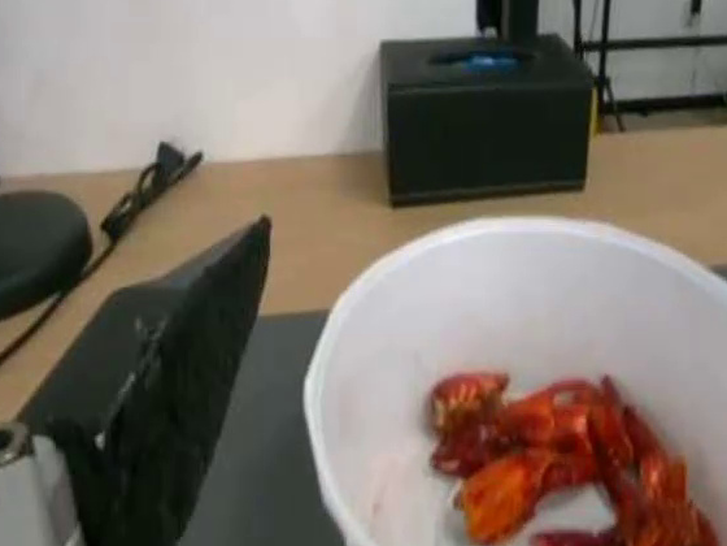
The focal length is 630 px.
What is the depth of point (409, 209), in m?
0.627
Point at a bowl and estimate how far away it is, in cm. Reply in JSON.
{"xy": [536, 299], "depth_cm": 39.7}
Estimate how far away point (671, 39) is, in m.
2.997
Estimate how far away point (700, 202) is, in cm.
64.4
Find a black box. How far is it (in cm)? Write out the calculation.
Pixel: (484, 117)
Endpoints: (383, 124), (590, 116)
Size in the image = sqrt((590 - 383)**2 + (124 - 116)**2) = 207 px
Physical size ~ 20.3 cm
Distance from the camera = focal length * physical size / size in the image = 630 * 20.3 / 207 = 61.8 cm
